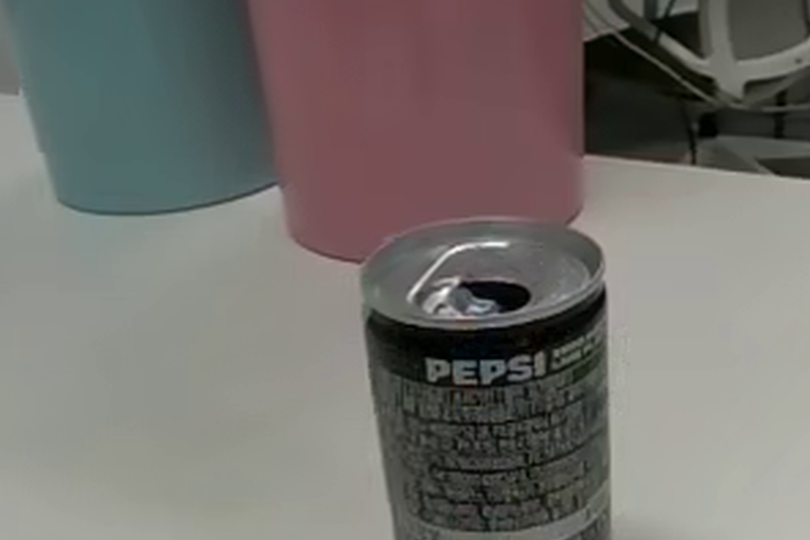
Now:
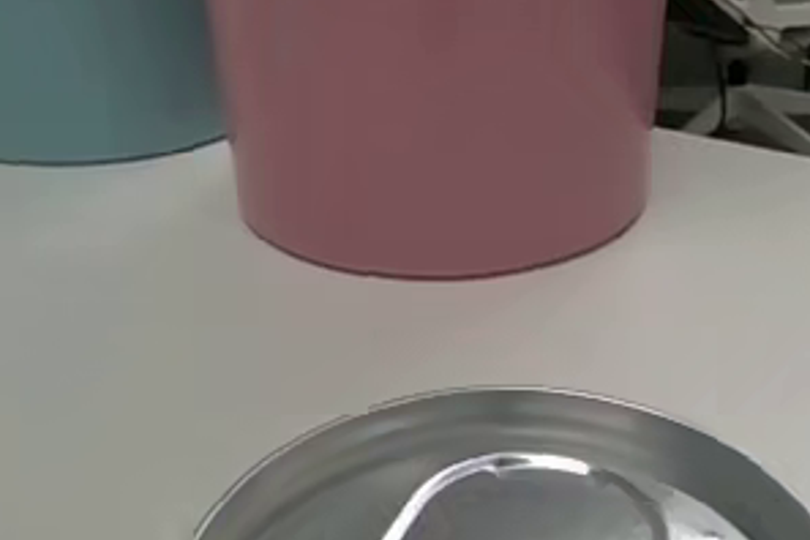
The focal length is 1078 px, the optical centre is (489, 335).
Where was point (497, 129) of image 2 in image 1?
[466, 155]
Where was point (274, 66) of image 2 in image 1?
[312, 124]
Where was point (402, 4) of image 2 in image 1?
[397, 75]
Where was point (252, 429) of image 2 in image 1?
[316, 354]
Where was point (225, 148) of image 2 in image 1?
[276, 190]
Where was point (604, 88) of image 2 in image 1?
[538, 124]
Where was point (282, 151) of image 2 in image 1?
[320, 182]
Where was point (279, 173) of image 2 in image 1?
[318, 198]
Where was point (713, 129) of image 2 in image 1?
hidden
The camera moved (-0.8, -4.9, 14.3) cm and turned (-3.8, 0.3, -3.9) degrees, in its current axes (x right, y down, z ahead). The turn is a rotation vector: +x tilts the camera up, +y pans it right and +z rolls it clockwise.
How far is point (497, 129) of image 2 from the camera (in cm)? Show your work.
In image 1: (466, 155)
Lens distortion: small
Corrected for the turn = (466, 155) rotated by (3.8, -0.3, 3.9) degrees = (475, 79)
Disparity in y = 79 - 129 = -50 px
Pixels from centre = 79 - 335 = -256 px
Depth = (focal length * move down - pixels from centre * move ahead) / disparity = (1078 * (-4.9) - (-256) * 14.3) / (-50) = (-5282.2 - (-3660.8)) / (-50) = -1621.4 / (-50) = 32.4 cm
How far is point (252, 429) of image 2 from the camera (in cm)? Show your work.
In image 1: (316, 354)
Lens distortion: small
Corrected for the turn = (316, 354) rotated by (3.8, -0.3, 3.9) degrees = (312, 270)
Disparity in y = 270 - 429 = -159 px
Pixels from centre = 270 - 335 = -65 px
Depth = (focal length * move down - pixels from centre * move ahead) / disparity = (1078 * (-4.9) - (-65) * 14.3) / (-159) = (-5282.2 - (-929.5)) / (-159) = -4352.7 / (-159) = 27.4 cm
